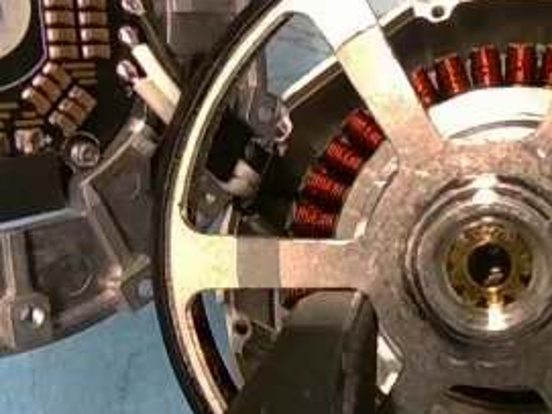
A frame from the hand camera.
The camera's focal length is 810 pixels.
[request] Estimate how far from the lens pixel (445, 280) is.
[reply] It's roughly 97 millimeters from the lens.
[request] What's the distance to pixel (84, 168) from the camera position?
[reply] Around 121 millimeters.
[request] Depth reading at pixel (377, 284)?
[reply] 99 millimeters.
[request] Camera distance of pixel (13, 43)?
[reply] Its depth is about 117 millimeters.
